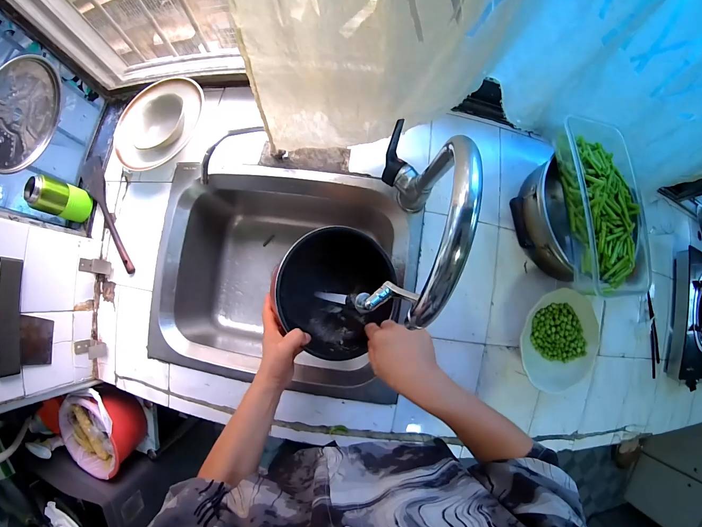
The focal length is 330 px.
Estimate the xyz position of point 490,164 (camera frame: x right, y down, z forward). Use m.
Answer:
(0.284, -0.209, 0.609)

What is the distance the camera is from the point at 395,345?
0.385m

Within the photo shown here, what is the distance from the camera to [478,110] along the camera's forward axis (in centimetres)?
59.8

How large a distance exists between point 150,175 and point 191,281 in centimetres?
25.5

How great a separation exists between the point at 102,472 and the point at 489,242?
1.032 meters

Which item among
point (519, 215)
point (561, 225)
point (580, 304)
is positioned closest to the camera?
point (519, 215)

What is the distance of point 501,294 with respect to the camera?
57.7 centimetres

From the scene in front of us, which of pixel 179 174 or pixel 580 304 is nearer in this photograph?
pixel 580 304

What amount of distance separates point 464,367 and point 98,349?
0.788m

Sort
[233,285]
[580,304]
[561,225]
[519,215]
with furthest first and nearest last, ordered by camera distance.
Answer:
[233,285] > [561,225] > [580,304] > [519,215]

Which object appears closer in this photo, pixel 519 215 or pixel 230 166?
pixel 519 215

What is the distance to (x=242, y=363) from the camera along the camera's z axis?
586mm

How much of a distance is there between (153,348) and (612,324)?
1.019 m

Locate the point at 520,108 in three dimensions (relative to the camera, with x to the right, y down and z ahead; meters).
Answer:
(0.297, -0.282, 0.478)

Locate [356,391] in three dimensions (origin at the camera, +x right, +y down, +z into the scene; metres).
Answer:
(0.009, 0.229, 0.557)

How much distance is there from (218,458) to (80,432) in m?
0.620

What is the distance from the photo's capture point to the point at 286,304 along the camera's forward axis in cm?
54.3

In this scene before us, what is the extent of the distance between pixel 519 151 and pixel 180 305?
2.600ft

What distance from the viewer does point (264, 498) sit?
263mm

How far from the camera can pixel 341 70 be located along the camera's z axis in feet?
1.108

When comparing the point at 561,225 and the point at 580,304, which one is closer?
the point at 580,304

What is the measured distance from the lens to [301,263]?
1.898 ft

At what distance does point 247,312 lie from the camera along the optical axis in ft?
2.585
